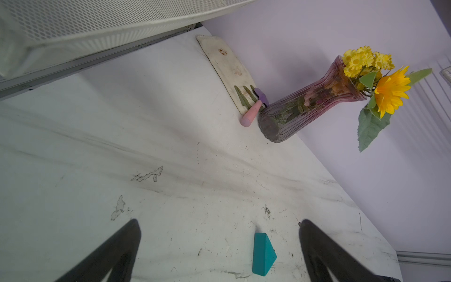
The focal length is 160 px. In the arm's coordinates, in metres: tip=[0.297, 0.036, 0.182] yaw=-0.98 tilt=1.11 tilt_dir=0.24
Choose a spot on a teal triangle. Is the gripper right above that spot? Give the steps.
Teal triangle: pixel (263, 254)
Spot straight below the gripper: (149, 236)
Offset right in the picture ≈ 0.184 m
Offset up in the picture ≈ -0.024 m
Picture right, in the arm's axes = (cos(yaw), sin(yaw)) = (cos(-0.98), sin(-0.98)) = (0.557, -0.830)
Picture up, in the arm's axes = (-sin(yaw), cos(yaw)) = (0.830, 0.557)
Move = offset right × picture right + offset up × picture up = 0.184 × (0.557, -0.830) + (-0.024) × (0.830, 0.557) = (0.083, -0.166) m
Goal = tip + move = (0.297, 0.036) + (0.083, -0.166) = (0.380, -0.130) m
Distance to move = √(0.083² + (-0.166)²) = 0.186 m
Lined up (within 0.02 m)? 0.186 ≥ 0.02, so no
